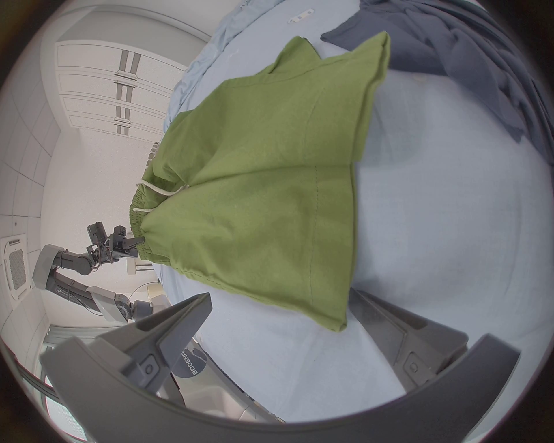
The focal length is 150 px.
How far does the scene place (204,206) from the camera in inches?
5.71

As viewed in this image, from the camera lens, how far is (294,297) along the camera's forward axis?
0.305ft

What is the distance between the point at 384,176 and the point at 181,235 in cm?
24.7

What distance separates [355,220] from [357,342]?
2.88 inches

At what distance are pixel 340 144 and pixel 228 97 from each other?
0.174m

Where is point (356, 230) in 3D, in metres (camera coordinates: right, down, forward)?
(0.045, 0.005, 0.077)

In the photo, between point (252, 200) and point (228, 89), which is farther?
point (228, 89)

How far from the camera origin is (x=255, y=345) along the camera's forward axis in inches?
4.74

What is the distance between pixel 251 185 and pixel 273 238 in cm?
4.4

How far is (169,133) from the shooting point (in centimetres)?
18.3

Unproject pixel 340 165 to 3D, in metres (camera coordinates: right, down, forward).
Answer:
(0.039, -0.034, 0.083)

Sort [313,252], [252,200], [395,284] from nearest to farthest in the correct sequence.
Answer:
1. [395,284]
2. [313,252]
3. [252,200]

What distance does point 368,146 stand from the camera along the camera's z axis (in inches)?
2.89

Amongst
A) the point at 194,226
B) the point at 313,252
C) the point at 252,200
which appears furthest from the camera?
the point at 194,226

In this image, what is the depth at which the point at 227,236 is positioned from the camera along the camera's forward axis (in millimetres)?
138

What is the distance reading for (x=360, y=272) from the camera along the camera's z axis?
73 millimetres

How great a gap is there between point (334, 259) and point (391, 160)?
64 millimetres

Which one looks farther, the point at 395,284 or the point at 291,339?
the point at 291,339

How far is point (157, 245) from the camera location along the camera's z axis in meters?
0.255

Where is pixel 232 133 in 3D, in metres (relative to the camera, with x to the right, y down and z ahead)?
(-0.047, -0.096, 0.144)

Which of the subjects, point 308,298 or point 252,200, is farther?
point 252,200

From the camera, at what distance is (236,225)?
0.130m

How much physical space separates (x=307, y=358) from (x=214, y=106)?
289 millimetres
